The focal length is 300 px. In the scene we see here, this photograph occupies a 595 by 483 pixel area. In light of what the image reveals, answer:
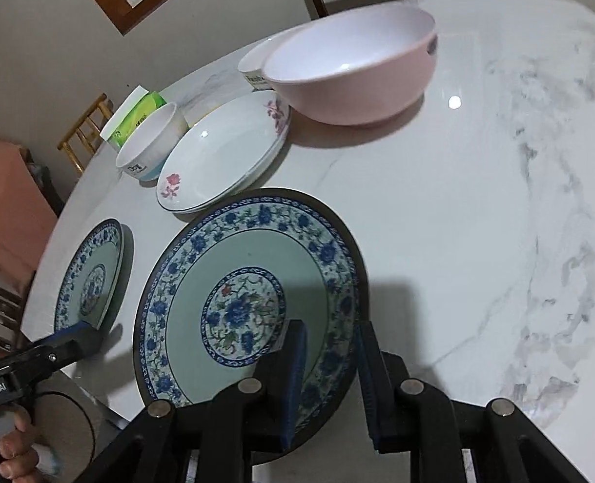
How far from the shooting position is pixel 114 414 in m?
0.239

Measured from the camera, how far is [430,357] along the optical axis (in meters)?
0.141

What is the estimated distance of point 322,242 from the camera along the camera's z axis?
191mm

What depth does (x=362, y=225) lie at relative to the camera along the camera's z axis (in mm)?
202

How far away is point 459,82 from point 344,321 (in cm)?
25.5

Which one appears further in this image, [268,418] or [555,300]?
[555,300]

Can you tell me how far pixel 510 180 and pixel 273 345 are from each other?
19.5 centimetres

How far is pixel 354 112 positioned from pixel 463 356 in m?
0.176

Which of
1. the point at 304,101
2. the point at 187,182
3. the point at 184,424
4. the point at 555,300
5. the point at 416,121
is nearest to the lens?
the point at 184,424

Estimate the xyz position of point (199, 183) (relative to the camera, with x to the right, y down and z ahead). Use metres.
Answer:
(-0.112, -0.066, 0.324)

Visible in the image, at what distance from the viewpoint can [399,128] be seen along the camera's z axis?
0.770ft

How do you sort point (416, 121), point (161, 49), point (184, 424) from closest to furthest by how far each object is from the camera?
point (184, 424), point (416, 121), point (161, 49)

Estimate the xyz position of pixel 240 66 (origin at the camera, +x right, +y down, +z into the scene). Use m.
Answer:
(-0.074, -0.212, 0.316)

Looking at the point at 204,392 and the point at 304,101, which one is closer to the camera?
the point at 204,392

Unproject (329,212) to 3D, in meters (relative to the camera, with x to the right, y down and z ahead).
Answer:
(0.020, -0.018, 0.189)

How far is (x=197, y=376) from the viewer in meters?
0.192

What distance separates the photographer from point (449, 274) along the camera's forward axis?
15.8 cm

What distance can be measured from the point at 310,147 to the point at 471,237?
0.547ft

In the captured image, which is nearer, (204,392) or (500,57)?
(204,392)

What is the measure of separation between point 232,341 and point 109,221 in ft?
0.946

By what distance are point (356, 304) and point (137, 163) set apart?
1.028 ft

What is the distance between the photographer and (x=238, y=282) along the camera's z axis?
8.59 inches

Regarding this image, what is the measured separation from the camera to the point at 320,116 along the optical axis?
0.723 ft
